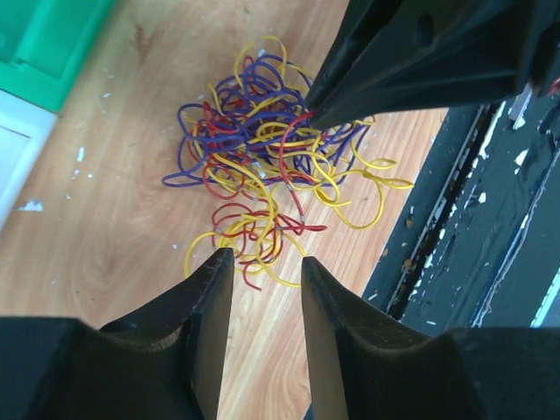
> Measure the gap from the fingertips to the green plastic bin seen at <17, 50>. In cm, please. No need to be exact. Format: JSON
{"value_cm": 15}
